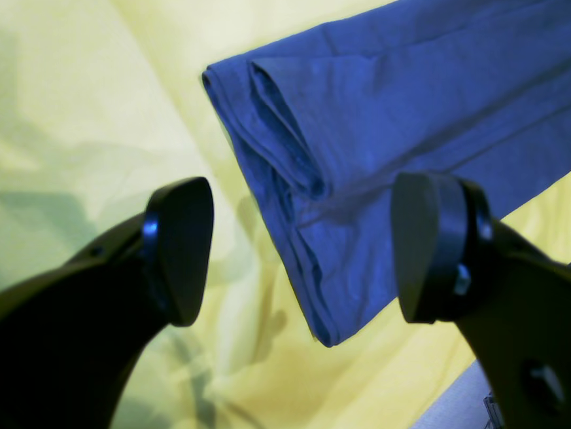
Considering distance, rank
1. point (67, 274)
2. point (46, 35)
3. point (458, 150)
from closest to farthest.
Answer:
point (67, 274) < point (46, 35) < point (458, 150)

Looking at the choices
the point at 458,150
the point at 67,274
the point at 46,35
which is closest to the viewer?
the point at 67,274

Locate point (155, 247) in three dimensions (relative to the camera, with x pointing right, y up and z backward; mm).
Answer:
(-29, -7, -83)

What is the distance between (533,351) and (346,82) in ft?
0.52

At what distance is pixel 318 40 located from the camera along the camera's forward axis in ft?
0.61

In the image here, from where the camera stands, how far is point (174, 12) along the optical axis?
162mm

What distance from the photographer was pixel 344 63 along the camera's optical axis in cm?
18.9

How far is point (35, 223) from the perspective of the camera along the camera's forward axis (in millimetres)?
155

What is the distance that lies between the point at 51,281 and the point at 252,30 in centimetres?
15.1

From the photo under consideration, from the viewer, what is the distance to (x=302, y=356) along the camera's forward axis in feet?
0.69

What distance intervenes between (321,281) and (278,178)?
62 mm

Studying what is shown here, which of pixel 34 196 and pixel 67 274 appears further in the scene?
pixel 34 196

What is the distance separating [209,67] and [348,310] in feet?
0.48

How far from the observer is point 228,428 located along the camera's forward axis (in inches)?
7.88

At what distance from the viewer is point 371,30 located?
0.20 meters

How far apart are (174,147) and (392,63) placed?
0.13 metres

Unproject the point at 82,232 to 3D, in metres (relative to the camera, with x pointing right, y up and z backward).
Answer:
(-0.088, -0.008, -0.161)

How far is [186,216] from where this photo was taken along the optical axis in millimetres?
98

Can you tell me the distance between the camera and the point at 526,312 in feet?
0.22

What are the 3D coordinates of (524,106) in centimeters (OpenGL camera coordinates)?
(18.0, 8.1, -25.5)

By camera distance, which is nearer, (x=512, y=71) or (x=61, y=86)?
(x=61, y=86)

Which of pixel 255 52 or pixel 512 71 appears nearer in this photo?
pixel 255 52
